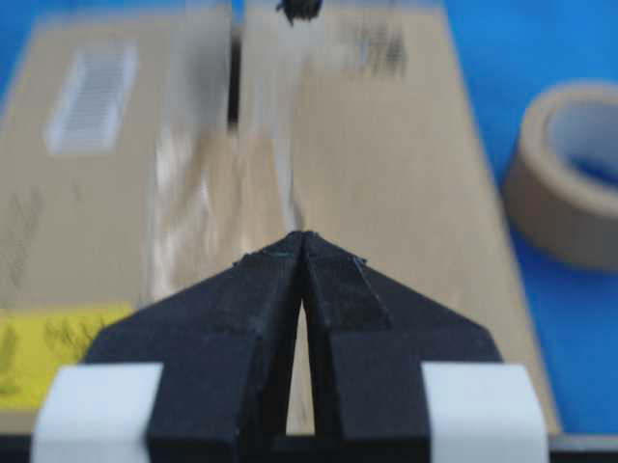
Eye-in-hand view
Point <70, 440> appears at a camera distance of 6.0 cm.
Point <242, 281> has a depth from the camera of 10.2 cm.
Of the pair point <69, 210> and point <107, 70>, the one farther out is point <107, 70>.
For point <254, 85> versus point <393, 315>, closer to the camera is point <393, 315>.
